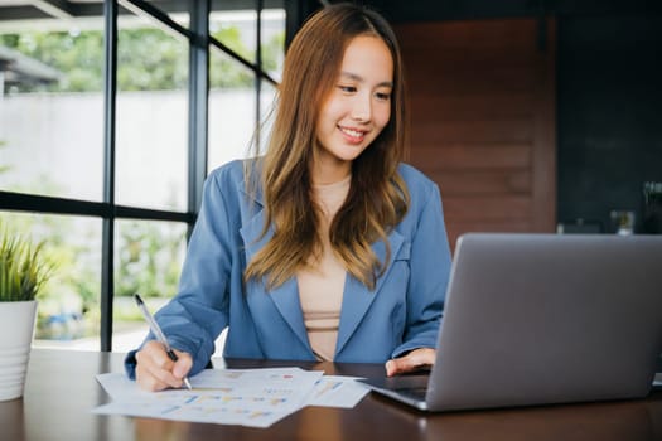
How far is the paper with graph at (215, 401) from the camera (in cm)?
106.4
